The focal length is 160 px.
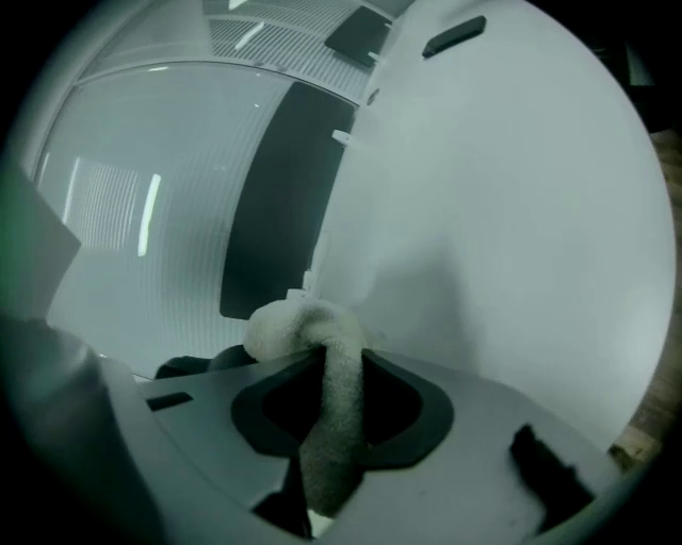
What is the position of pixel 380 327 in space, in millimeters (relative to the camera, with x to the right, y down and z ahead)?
(45, 66, 182)

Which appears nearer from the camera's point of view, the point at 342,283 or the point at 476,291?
the point at 476,291

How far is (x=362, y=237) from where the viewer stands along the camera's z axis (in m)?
0.263

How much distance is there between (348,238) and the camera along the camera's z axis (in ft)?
1.018

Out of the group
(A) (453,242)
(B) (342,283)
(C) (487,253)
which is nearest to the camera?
(C) (487,253)

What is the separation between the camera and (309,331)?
0.323ft

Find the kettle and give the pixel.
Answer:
(201, 366)

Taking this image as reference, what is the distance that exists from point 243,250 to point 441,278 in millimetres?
468

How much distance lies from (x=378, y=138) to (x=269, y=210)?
1.102 ft

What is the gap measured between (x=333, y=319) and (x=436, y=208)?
0.479 ft

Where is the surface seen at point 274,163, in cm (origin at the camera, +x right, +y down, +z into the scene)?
(-19.8, -31.2, 39.3)

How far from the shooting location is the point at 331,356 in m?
0.092

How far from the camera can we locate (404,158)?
0.200 meters

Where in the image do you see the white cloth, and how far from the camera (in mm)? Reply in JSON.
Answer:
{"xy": [331, 411], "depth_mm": 81}

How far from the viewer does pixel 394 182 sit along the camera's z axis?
21.3 cm

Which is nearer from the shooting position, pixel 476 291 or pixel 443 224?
pixel 476 291

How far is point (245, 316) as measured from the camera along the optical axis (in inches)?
17.61

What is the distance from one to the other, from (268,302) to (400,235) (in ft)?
1.430

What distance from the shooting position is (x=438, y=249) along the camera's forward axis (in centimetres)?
13.6
